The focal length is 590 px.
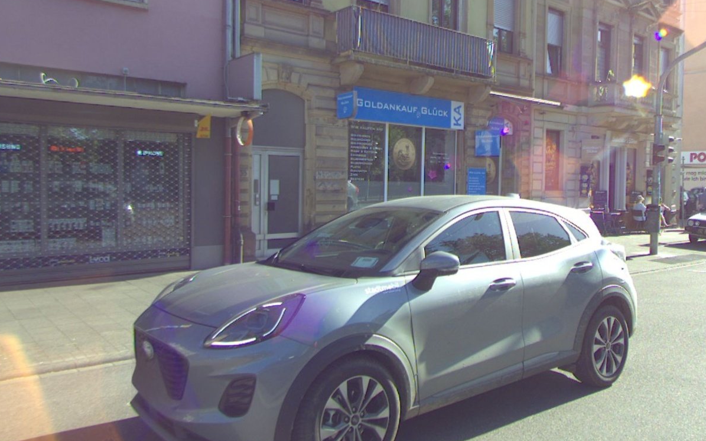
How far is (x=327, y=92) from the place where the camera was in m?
12.7

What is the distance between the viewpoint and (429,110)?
14551 mm

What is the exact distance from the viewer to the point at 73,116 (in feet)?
31.1

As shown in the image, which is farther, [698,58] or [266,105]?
[698,58]

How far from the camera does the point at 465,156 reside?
15519mm

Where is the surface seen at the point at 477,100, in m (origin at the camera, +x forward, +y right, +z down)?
(15.55, 3.36, -3.12)

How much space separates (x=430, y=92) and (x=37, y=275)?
370 inches

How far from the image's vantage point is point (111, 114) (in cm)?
983

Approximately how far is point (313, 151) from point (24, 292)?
19.8 ft

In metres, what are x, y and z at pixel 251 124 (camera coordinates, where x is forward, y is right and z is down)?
(10.28, -1.76, -1.61)

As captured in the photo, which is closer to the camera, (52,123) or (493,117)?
(52,123)

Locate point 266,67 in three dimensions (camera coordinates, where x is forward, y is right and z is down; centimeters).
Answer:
(1182, -173, -299)

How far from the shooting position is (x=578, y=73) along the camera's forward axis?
60.5ft

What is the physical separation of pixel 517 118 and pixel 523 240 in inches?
531

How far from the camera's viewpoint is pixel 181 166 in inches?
428

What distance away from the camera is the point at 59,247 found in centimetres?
987

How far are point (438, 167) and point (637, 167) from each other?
7.97m

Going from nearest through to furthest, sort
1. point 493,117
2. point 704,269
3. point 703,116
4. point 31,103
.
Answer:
point 31,103 → point 704,269 → point 493,117 → point 703,116

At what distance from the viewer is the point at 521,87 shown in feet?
54.4

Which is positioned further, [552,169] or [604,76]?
[604,76]

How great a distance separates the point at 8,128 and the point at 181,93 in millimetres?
2878

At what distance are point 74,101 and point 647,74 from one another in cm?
1946

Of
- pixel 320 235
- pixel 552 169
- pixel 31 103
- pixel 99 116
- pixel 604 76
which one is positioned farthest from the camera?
pixel 604 76
